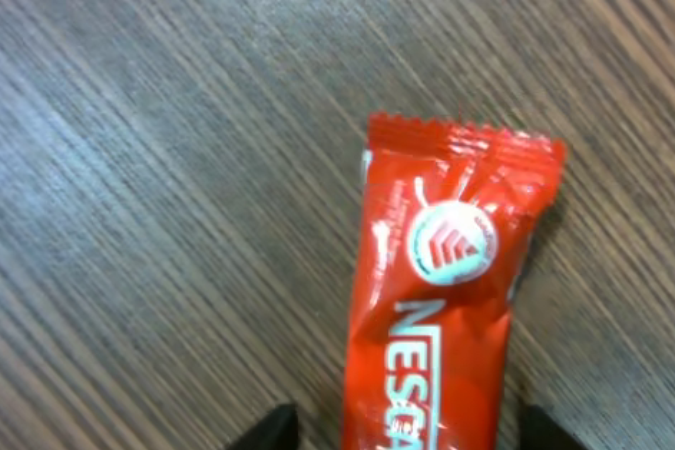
Input: In which direction and by how much should the end effector translate sideways to align with the red coffee sachet at [442, 330]?
Output: Right by 0.6 cm.
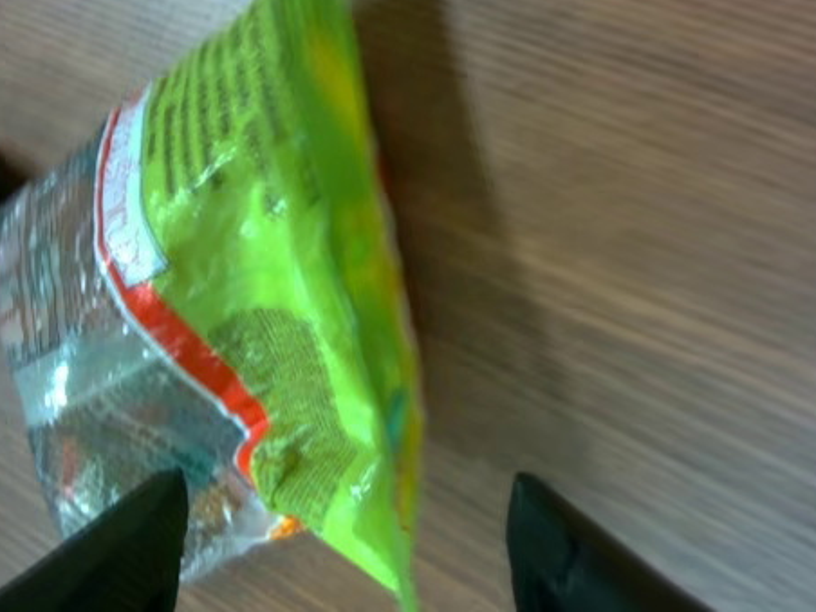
Input: In which direction and by how much should the end effector translate sideways to align with the green bag at [262, 304]?
Output: Left by 1.6 cm.
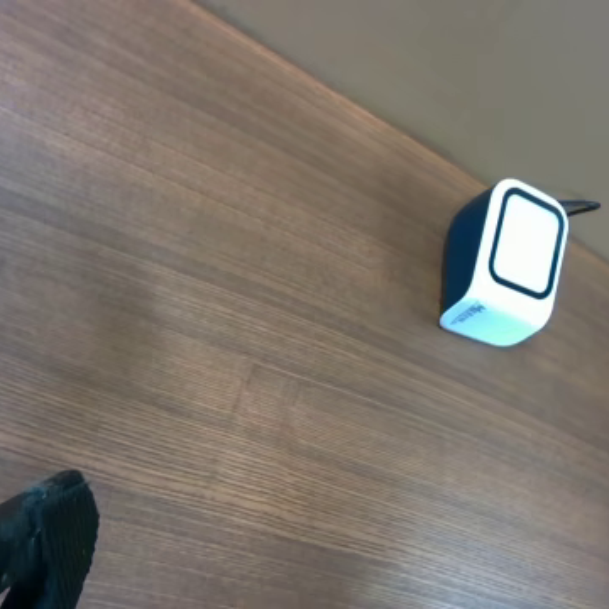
Input: In which direction and by how much should the end effector translate sideways to align with the scanner at [511, 263]?
Output: Right by 11.8 cm.
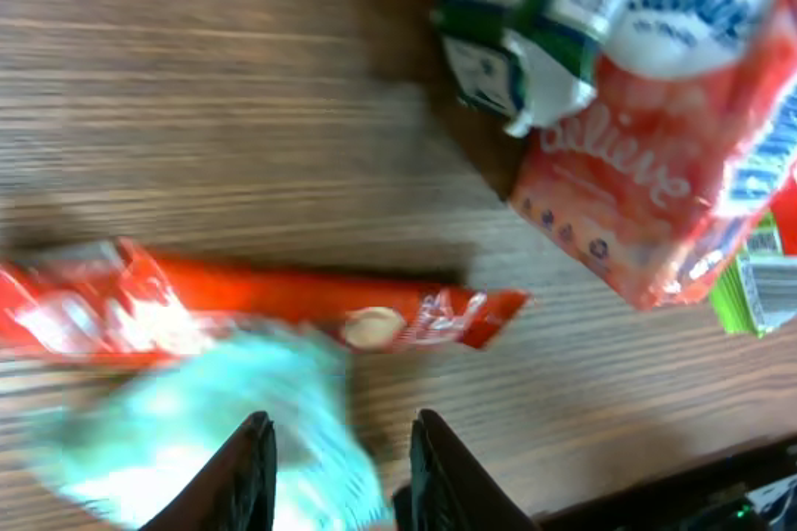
Input: In which direction and by how much should the end effector translate sideways to align with the red snack bar at [242, 310]?
Output: Left by 2.7 cm.
